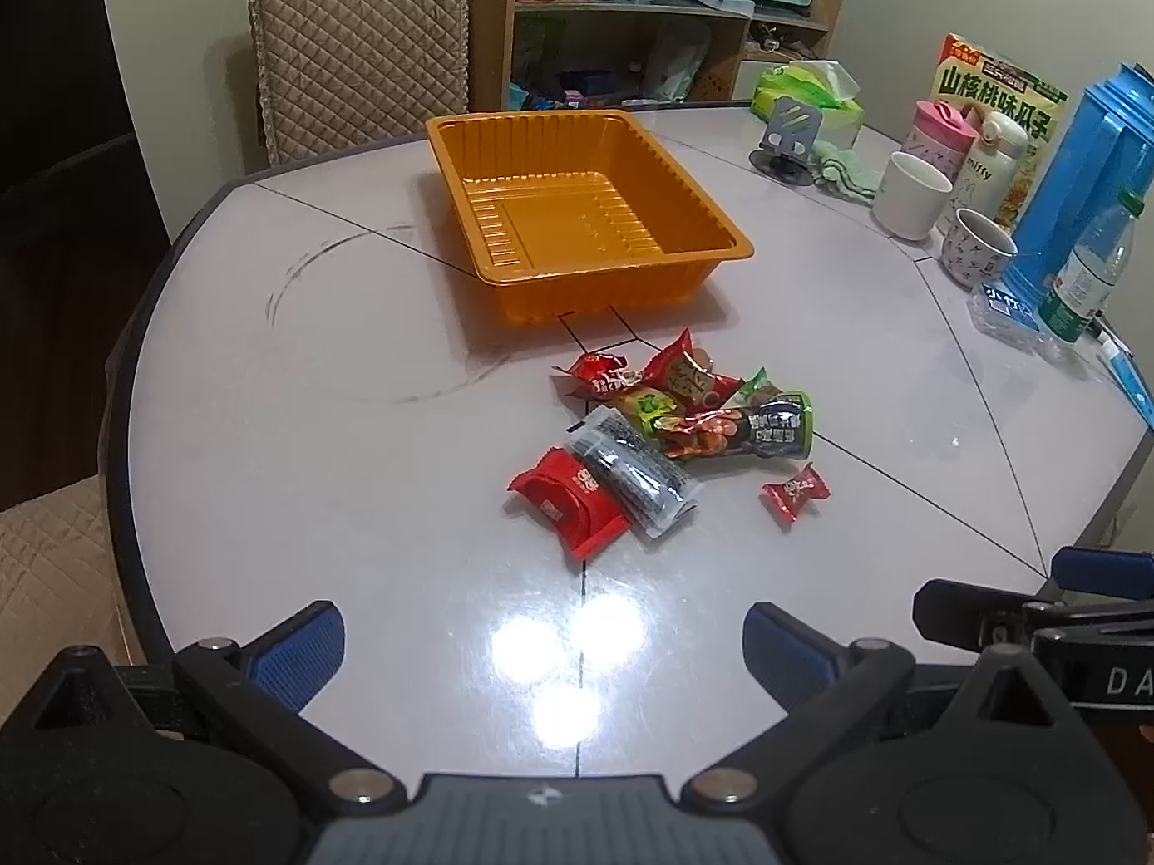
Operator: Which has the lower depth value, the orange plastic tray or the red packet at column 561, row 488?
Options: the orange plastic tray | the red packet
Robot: the red packet
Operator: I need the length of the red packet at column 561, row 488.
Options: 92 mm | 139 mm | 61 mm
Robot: 61 mm
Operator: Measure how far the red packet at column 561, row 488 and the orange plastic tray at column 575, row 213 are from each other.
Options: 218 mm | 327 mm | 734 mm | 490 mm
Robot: 327 mm
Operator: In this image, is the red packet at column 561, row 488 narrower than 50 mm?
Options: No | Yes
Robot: Yes
